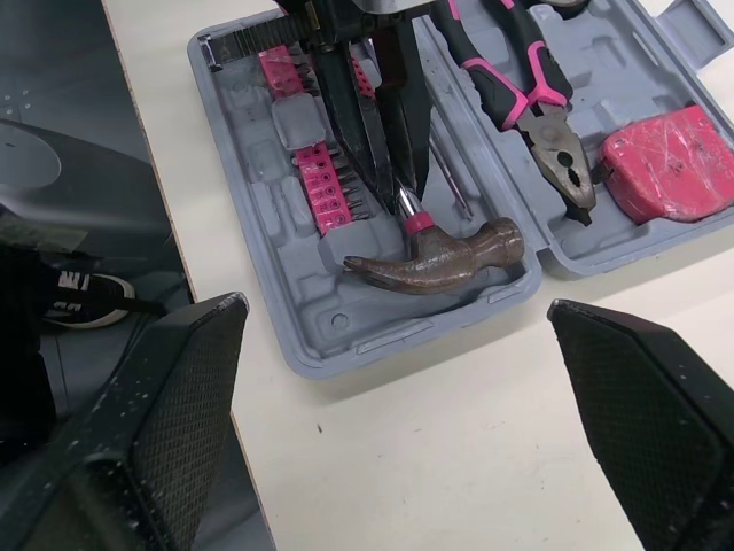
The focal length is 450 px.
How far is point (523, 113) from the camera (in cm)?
23.3
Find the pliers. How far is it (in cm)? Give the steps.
Pixel: (536, 114)
Edge pixels: (495, 123), (567, 80)
Size in pixels = √((567 - 495)² + (123 - 80)²) = 84 px
True size ≈ 4.6 cm
Distance = focal length × true size / size in pixels = 450 × 4.6 / 84 = 24.6 cm
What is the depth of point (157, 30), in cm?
27.6
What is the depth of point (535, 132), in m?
0.229
